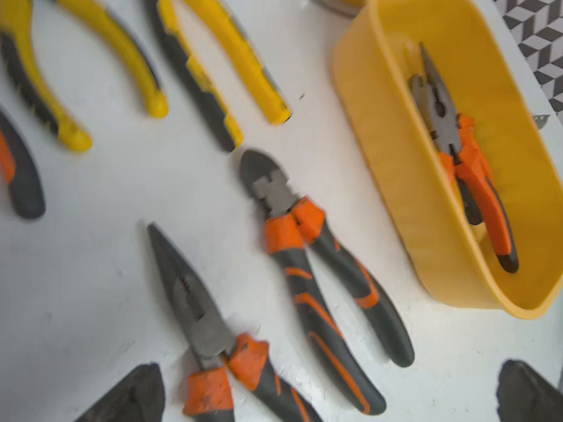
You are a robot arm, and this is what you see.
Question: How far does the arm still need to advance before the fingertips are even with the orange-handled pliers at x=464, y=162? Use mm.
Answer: 207 millimeters

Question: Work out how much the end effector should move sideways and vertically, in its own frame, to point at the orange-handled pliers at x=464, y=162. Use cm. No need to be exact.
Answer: Right by 13 centimeters; down by 4 centimeters

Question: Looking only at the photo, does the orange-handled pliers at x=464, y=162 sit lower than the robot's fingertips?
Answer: No

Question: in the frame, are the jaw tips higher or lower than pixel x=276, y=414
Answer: Higher

